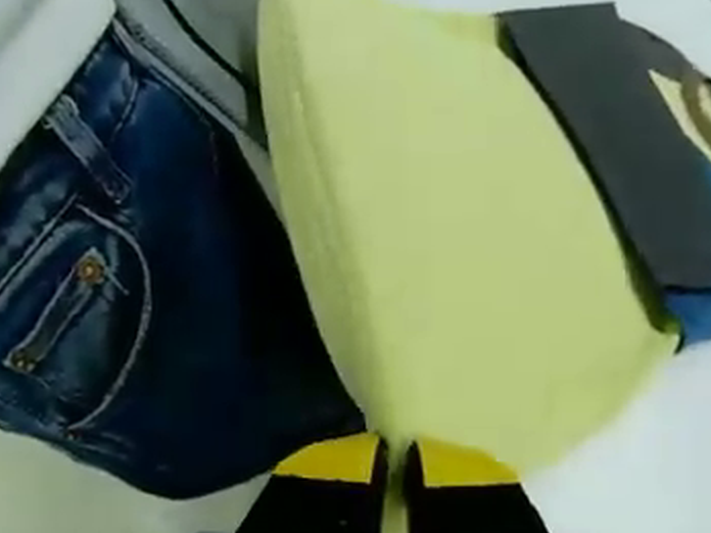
How far away does the surface at (66,37) sit from the point where this was shot? Tell me briefly.
Answer:
Roughly 5.1 in from the viewpoint.
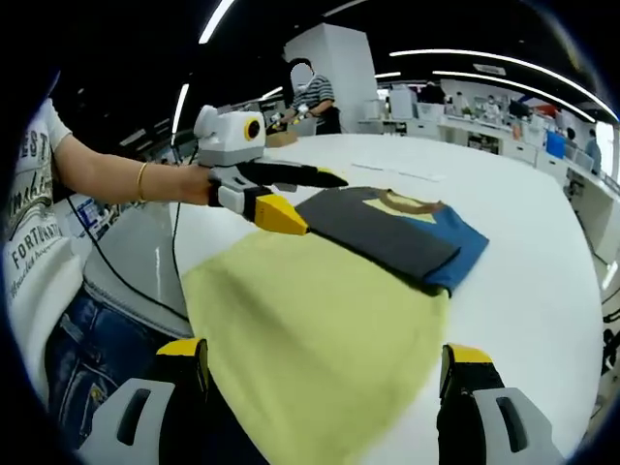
How far away does the surface at (201,140) sit from the point where this was shot? Tell me briefly.
Answer:
Roughly 7.5 in from the viewpoint.
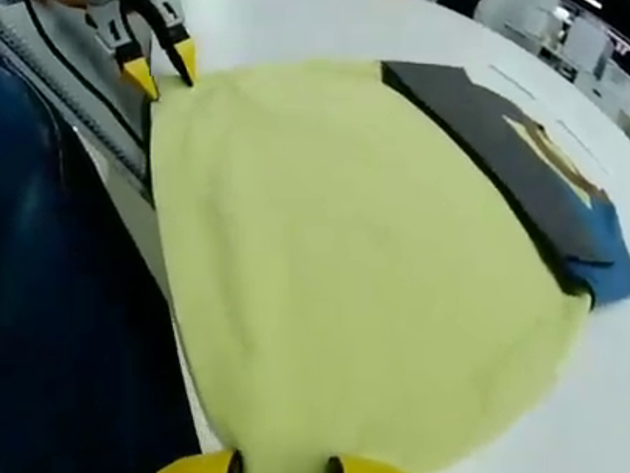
How far away does the surface at (509,343) sit from the point where this was shot? Tell me briefly.
Answer:
Roughly 5.8 in from the viewpoint.
